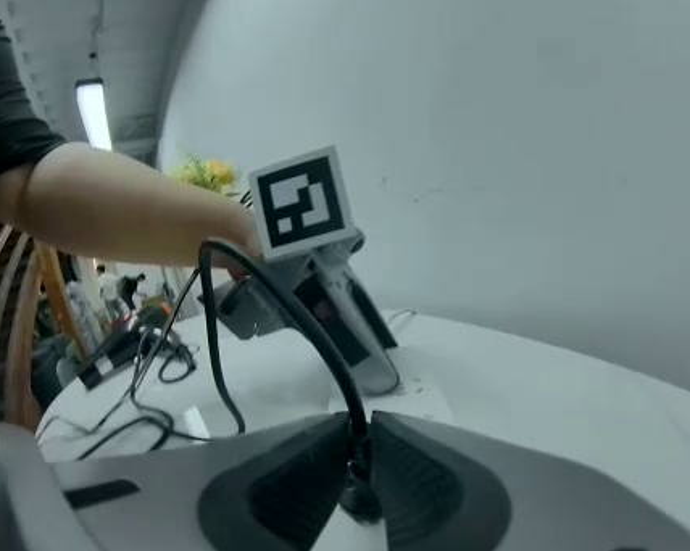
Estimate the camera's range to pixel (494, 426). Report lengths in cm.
15.8 centimetres
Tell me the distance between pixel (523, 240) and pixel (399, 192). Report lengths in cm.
20.1 centimetres
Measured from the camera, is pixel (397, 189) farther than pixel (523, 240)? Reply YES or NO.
YES
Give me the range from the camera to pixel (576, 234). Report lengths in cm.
21.4 centimetres
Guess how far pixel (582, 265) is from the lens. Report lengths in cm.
21.5 centimetres
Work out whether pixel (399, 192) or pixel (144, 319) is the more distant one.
pixel (144, 319)
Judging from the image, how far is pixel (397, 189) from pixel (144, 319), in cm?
57.4 centimetres
